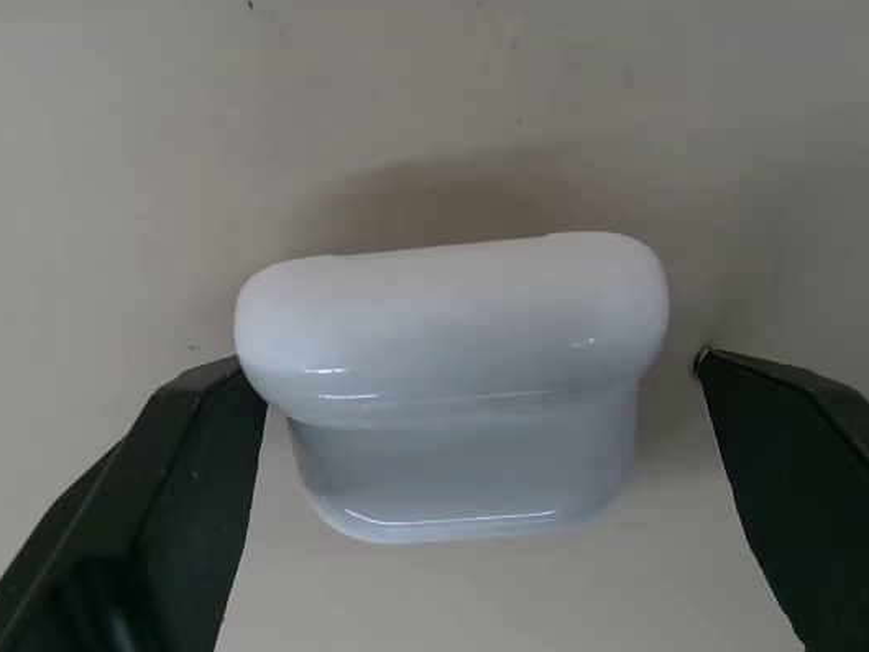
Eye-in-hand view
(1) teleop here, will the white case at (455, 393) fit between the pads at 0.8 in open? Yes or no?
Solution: No.
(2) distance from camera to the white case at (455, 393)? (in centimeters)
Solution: That's 7.8 cm.
